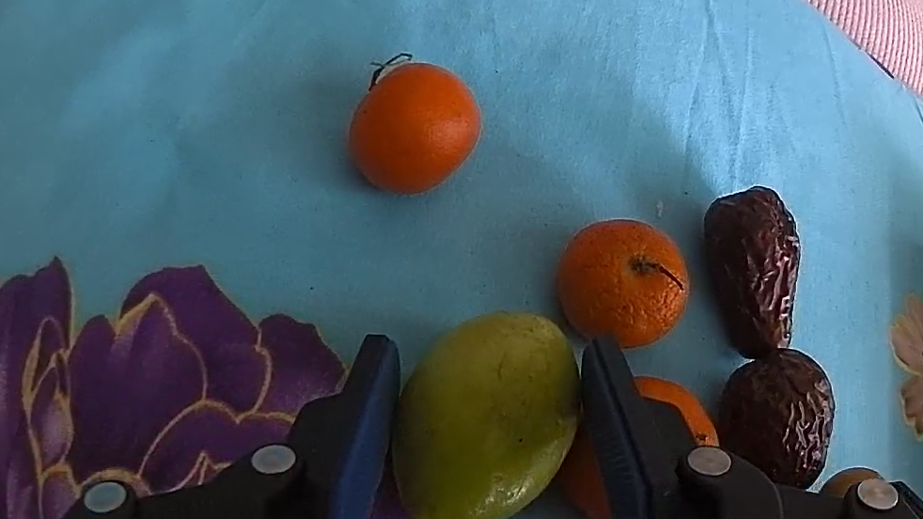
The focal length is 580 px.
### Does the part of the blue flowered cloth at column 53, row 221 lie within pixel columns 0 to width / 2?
yes

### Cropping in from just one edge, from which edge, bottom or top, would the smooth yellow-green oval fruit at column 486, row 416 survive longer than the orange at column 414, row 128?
top

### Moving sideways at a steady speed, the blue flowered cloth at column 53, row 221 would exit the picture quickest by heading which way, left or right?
left

